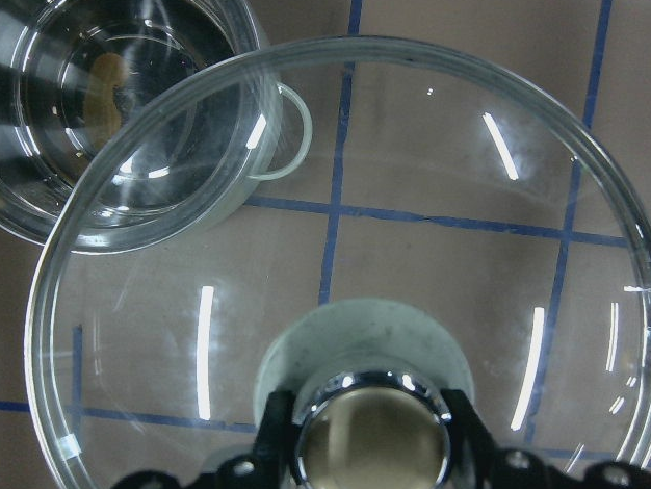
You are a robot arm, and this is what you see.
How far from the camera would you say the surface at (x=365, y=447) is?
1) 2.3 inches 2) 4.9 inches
2) 4.9 inches
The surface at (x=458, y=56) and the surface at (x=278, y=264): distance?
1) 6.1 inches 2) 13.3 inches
2) 13.3 inches
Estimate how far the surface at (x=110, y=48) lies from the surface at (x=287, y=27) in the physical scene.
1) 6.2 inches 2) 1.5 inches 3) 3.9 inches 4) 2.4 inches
1) 6.2 inches
